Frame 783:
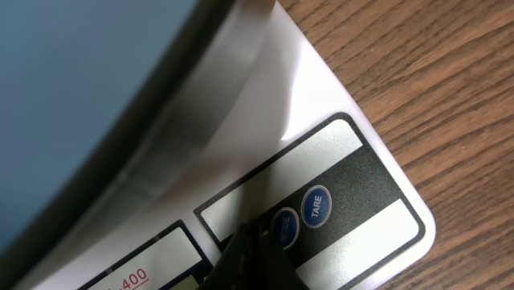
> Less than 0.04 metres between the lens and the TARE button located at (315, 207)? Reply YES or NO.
NO
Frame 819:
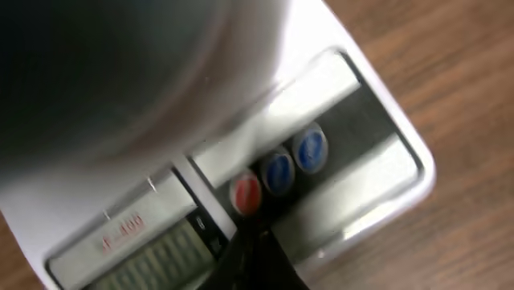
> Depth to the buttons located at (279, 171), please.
0.094 metres
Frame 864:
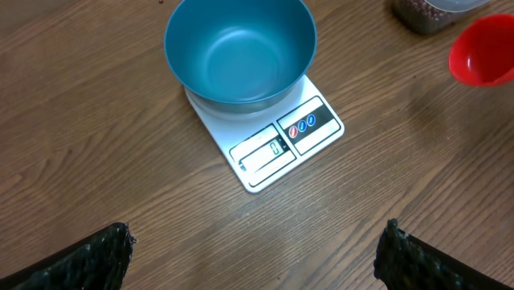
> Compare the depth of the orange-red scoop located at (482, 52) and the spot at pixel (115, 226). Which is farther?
the orange-red scoop located at (482, 52)
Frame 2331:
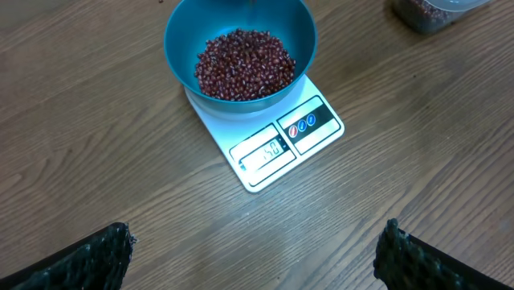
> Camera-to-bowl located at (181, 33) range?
0.303 metres
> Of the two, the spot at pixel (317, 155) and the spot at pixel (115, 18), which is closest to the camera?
the spot at pixel (317, 155)
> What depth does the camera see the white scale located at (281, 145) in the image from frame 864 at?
0.330 metres
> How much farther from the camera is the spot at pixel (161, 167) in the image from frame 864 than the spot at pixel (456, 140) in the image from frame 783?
0.231 metres
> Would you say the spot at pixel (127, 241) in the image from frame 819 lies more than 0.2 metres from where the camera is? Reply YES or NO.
NO
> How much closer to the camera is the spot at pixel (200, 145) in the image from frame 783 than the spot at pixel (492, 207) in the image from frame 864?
0.221 metres
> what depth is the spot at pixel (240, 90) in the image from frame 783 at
0.100 metres
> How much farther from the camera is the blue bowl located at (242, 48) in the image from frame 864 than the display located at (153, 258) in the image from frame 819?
0.248 metres
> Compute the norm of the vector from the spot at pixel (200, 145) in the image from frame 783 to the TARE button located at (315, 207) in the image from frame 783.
0.049 metres
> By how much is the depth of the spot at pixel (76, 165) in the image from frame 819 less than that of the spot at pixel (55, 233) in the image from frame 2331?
0.219 metres
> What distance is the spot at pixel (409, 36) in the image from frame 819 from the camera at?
0.108 metres
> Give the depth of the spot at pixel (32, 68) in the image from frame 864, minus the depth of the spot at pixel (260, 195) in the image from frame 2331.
0.065 metres
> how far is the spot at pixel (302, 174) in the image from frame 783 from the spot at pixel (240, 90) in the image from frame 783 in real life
0.039 metres
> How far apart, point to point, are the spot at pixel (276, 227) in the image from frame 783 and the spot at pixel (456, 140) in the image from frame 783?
0.086 metres
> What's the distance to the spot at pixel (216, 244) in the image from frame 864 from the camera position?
0.312 metres
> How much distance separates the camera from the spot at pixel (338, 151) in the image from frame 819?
0.093 metres
